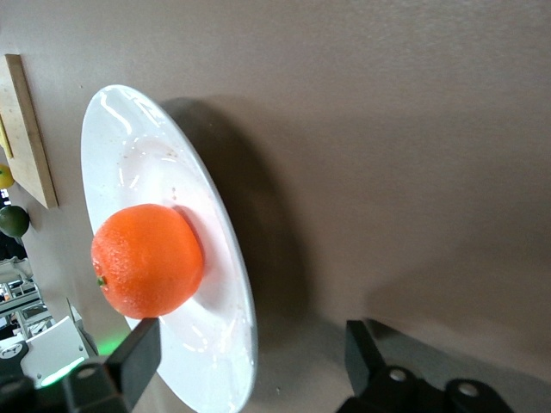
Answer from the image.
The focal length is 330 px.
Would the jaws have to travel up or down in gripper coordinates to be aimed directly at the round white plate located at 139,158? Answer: up
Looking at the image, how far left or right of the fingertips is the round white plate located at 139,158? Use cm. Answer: 8.9 centimetres to the left
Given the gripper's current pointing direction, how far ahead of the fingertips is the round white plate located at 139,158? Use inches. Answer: about 3.5 inches
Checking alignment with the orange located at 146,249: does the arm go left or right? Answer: left
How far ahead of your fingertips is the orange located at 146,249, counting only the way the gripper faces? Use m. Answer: about 0.032 metres
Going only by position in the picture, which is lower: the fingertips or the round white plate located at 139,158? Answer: the fingertips
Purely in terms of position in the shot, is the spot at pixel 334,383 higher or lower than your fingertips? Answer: lower
